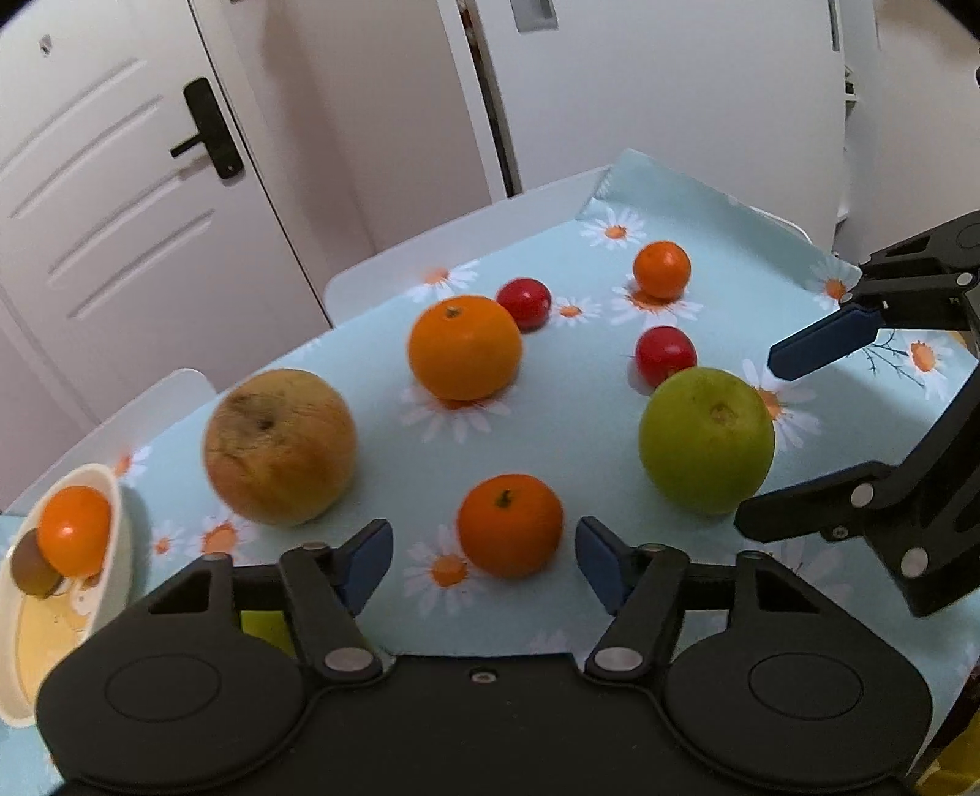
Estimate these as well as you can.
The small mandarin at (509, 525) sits 15 centimeters from the camera.
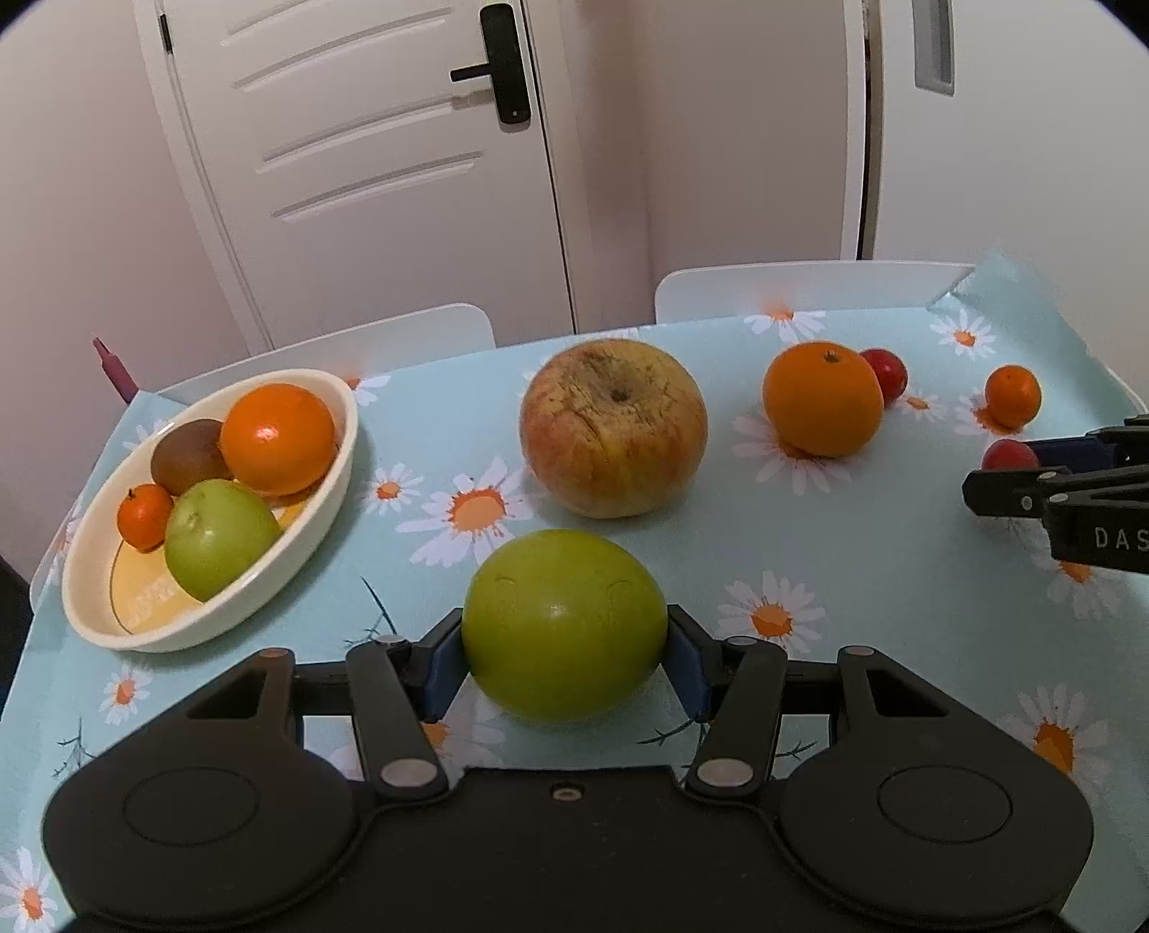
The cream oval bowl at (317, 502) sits 20 centimeters from the camera.
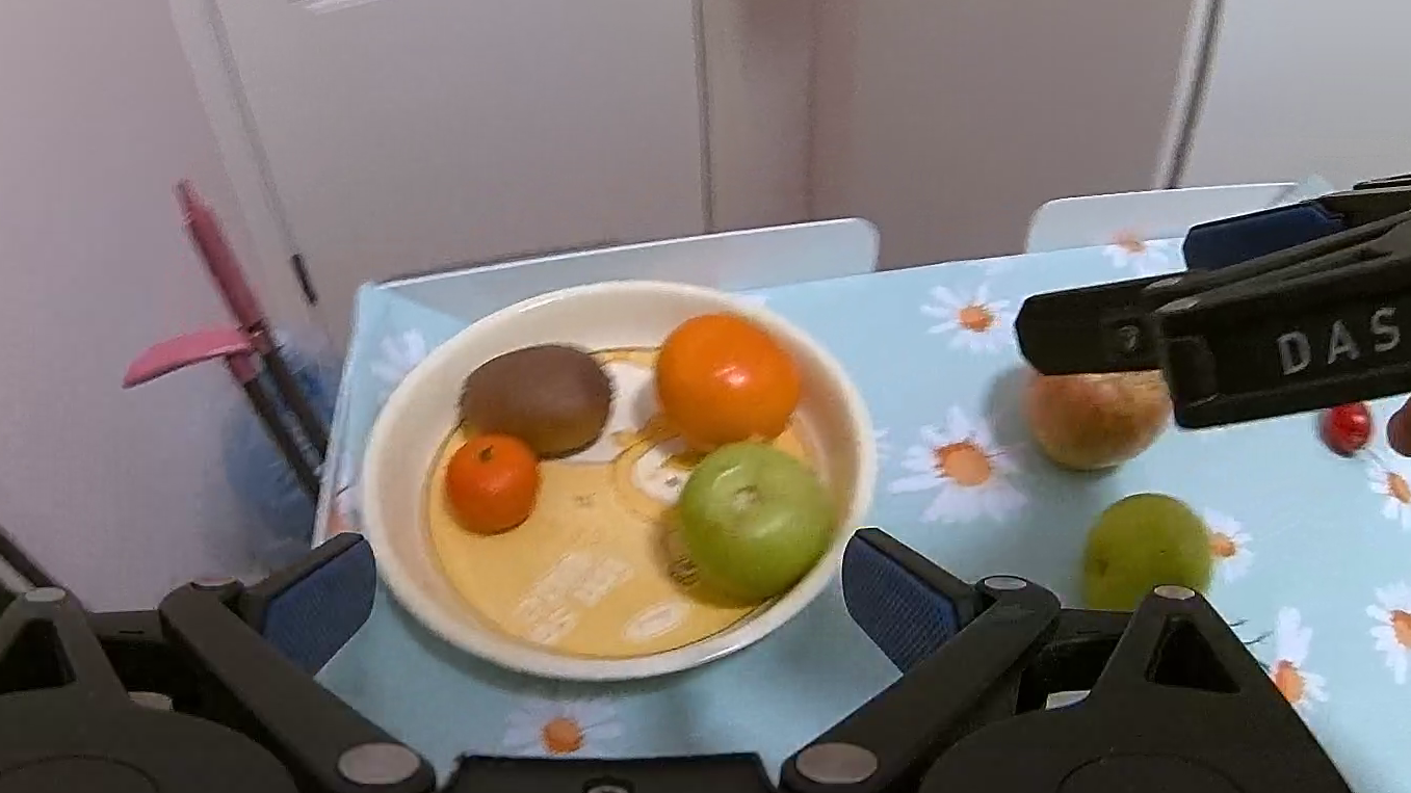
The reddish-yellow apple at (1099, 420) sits 27 centimeters from the camera.
